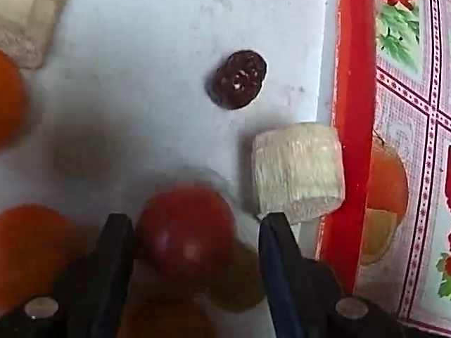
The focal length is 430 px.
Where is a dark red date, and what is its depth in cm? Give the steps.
Position in the image: (237, 80)
Edge pixels: (217, 105), (258, 53)
Apparent span = √((258 - 217)² + (105 - 53)²) = 66 px
Real span ≈ 2.6 cm
Distance = focal length × real span / apparent span = 430 × 2.6 / 66 = 16.9 cm
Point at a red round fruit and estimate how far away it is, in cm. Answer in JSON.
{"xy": [186, 221], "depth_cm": 12.6}
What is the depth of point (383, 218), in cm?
18.7
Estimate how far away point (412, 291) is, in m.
0.179
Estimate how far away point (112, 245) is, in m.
0.101
